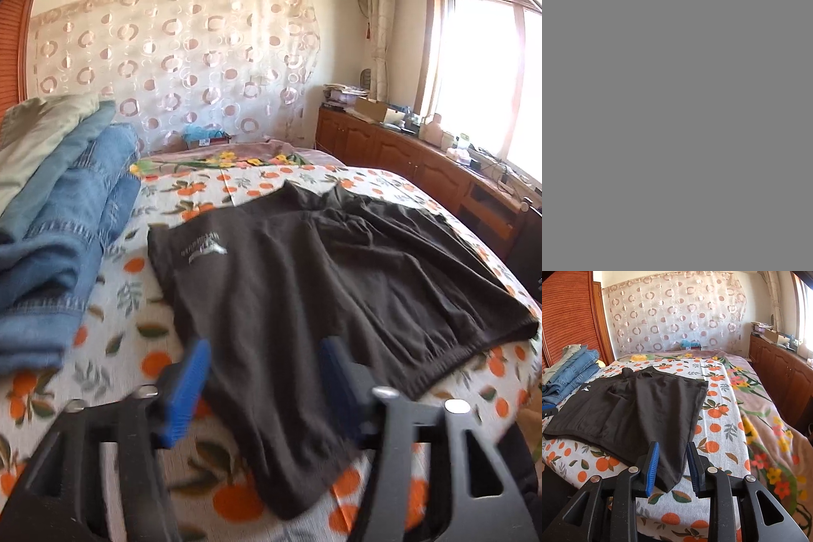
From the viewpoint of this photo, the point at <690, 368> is 397 millimetres away.
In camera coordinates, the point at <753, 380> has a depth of 880 millimetres.
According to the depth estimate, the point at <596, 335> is 1053 millimetres from the camera.
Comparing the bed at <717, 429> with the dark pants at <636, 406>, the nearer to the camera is the bed.
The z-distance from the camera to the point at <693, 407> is 246 millimetres.
